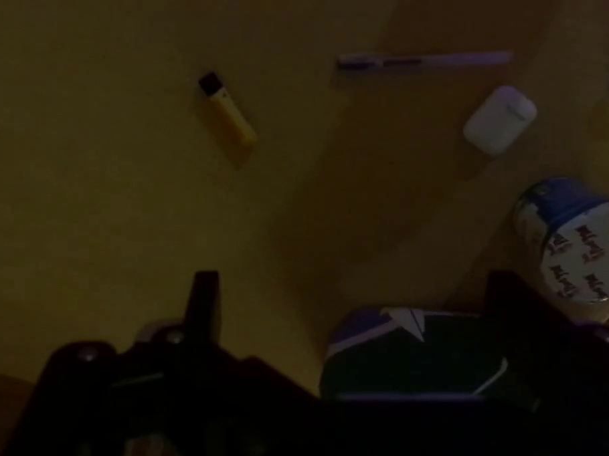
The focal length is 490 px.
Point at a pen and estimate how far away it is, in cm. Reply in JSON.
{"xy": [427, 60], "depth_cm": 39.9}
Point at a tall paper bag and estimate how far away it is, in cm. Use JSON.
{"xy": [414, 360], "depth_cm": 48.7}
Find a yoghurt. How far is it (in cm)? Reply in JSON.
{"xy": [601, 251], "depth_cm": 40.1}
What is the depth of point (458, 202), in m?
0.468
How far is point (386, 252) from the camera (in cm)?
49.6
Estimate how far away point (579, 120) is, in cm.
42.8
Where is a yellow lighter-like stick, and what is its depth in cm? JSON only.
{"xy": [228, 109], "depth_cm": 40.6}
